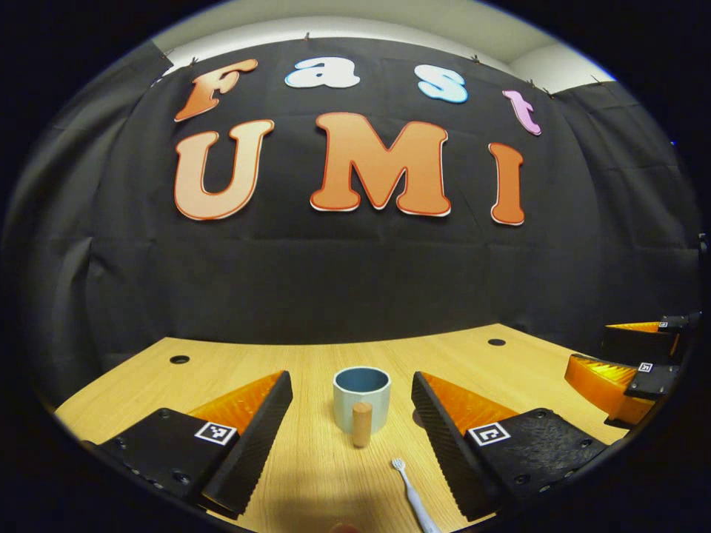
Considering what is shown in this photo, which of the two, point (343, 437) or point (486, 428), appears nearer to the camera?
point (486, 428)

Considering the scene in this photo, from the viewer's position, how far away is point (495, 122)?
55.8 centimetres

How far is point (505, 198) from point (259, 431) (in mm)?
798

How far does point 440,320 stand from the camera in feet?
2.07

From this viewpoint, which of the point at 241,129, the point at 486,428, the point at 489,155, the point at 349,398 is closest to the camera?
the point at 486,428

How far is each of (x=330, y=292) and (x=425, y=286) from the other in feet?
0.81

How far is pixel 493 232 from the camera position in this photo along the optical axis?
60.8 cm

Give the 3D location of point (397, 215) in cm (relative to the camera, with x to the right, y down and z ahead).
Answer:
(10.4, -14.4, 56.5)

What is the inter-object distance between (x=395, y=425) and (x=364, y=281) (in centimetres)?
38.1

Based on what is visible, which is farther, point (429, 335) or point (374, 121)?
point (429, 335)

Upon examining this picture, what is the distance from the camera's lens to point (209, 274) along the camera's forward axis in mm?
523

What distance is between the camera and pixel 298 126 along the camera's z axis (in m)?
0.50

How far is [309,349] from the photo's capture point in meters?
0.56

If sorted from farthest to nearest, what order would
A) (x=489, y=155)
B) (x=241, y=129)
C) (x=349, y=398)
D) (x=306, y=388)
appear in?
(x=489, y=155), (x=241, y=129), (x=306, y=388), (x=349, y=398)

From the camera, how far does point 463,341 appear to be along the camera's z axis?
571mm

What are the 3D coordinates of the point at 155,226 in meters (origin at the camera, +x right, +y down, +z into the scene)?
(-0.554, -0.132, 0.478)

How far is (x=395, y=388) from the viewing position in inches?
15.24

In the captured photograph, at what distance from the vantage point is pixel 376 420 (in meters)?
0.26

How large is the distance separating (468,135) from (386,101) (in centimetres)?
26.8

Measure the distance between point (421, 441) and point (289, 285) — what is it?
469mm

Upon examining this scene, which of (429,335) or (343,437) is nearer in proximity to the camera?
(343,437)

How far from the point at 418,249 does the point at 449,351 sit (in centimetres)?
30.3

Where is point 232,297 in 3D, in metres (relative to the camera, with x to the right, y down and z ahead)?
(-0.312, 0.090, 0.541)
